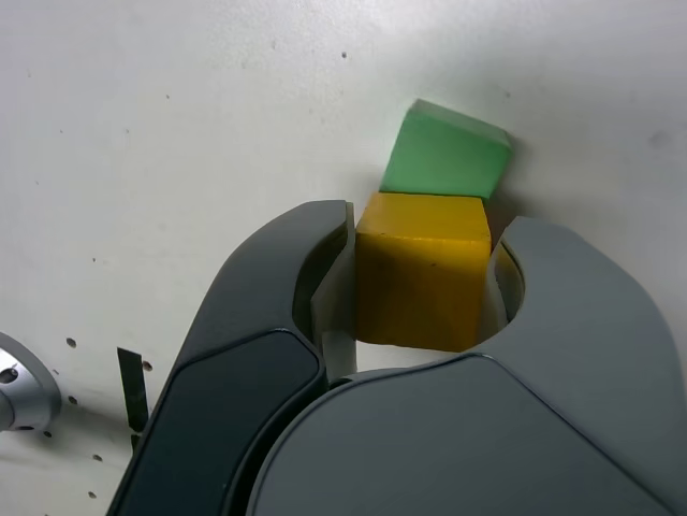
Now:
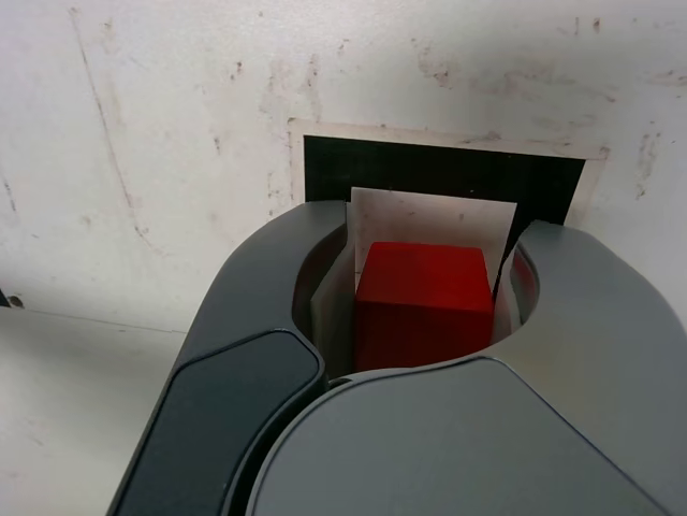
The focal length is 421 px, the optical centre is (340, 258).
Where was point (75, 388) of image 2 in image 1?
out of view
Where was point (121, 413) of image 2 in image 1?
out of view
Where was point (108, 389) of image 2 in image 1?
out of view
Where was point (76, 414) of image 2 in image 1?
out of view
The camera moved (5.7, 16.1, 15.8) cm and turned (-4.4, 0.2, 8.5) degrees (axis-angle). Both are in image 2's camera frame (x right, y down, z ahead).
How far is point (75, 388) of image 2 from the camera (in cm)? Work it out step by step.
Same point in image 1: out of view, so can't triangulate
Depth by eye ≈ 26.3 cm
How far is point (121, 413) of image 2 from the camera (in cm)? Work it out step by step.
Same point in image 1: out of view, so can't triangulate
Depth by eye ≈ 26.9 cm
